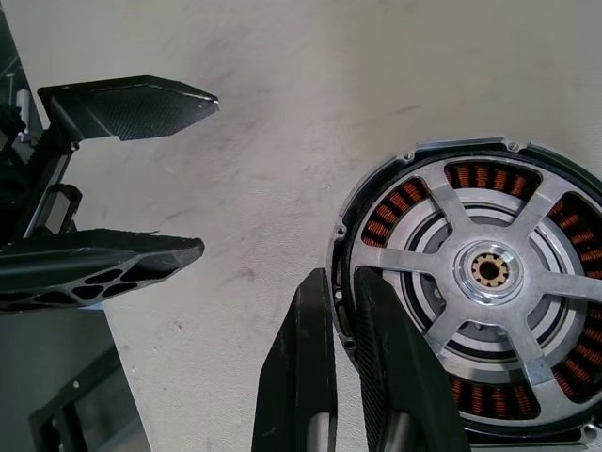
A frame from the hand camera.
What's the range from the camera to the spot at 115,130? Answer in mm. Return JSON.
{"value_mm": 161}
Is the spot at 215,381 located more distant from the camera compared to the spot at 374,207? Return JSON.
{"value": true}
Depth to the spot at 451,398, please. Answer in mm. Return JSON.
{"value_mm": 63}
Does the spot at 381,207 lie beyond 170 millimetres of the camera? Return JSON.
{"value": false}
